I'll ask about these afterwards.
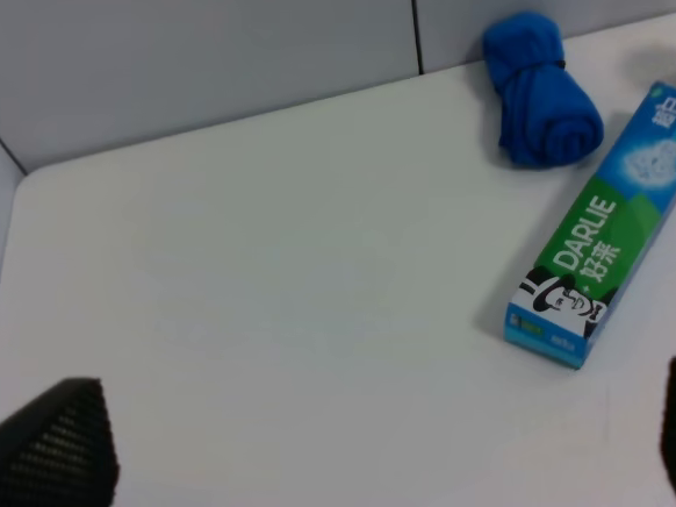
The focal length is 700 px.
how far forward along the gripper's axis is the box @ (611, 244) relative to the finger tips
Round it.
33 centimeters

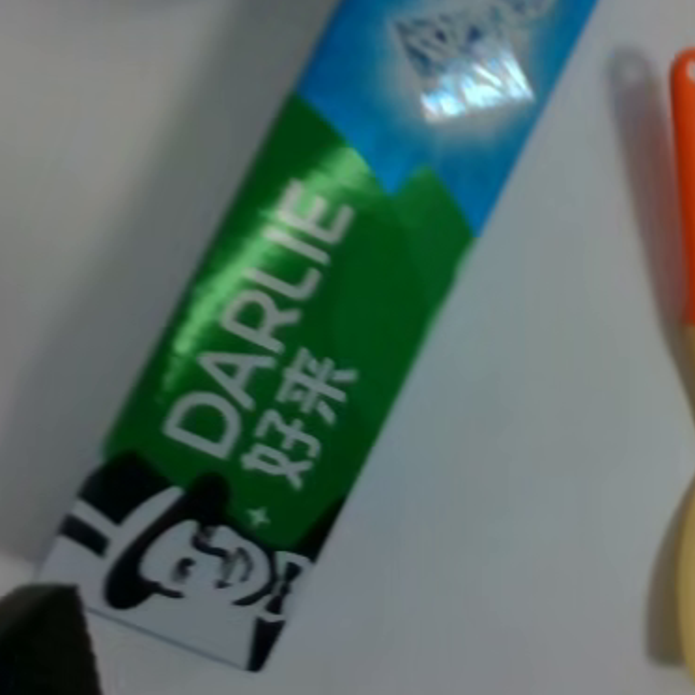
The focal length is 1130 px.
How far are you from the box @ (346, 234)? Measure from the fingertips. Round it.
15 centimeters

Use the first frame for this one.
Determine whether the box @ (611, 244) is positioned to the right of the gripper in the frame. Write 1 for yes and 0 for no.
1

